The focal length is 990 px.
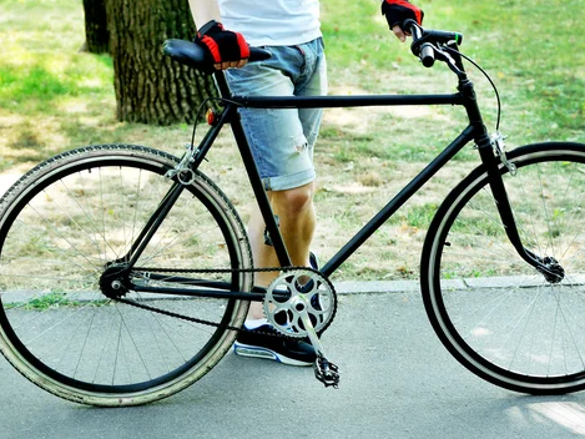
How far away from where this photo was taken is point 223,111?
137 inches

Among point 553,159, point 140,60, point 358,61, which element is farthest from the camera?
point 358,61

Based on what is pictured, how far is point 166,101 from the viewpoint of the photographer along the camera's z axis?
750 centimetres

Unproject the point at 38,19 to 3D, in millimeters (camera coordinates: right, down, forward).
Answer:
(-3100, -2440, 12135)

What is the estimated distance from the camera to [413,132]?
24.4 feet

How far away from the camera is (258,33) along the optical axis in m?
3.69

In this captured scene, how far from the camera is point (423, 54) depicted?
337 cm

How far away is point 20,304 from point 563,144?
8.30 ft

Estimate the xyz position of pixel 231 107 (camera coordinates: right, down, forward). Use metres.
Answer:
(-0.21, -0.39, 3.46)

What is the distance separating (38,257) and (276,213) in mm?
1947

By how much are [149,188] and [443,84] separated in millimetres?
3571

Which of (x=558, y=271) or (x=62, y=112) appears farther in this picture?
(x=62, y=112)

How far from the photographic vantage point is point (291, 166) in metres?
3.69

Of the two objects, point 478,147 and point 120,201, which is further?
point 120,201

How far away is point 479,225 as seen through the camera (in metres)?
5.54

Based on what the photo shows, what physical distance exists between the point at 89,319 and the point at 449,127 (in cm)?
390

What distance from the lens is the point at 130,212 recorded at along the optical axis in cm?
585

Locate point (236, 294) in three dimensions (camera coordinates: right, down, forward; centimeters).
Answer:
(-21, 28, 366)

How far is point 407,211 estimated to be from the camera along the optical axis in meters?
5.89

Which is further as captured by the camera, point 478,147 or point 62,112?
point 62,112

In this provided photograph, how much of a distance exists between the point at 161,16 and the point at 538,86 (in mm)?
3544

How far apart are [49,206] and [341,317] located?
91.3 inches

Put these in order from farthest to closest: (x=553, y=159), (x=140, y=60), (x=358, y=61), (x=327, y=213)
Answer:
(x=358, y=61), (x=140, y=60), (x=327, y=213), (x=553, y=159)
